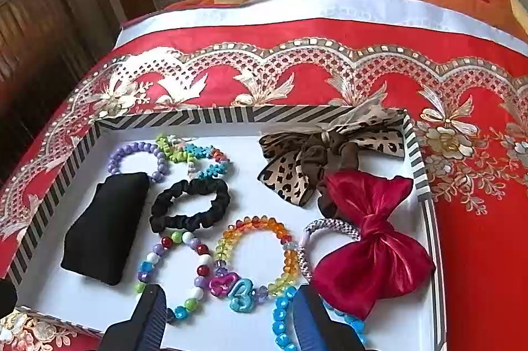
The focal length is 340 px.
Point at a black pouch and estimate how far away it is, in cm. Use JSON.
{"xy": [105, 228], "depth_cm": 26.0}
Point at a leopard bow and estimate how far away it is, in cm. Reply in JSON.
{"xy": [310, 154], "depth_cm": 27.1}
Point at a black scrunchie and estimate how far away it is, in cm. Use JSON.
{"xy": [191, 206], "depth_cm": 29.5}
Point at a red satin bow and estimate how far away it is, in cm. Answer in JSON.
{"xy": [374, 245], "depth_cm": 21.3}
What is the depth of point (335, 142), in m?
0.274
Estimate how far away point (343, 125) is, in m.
0.276
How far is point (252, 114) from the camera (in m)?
0.314
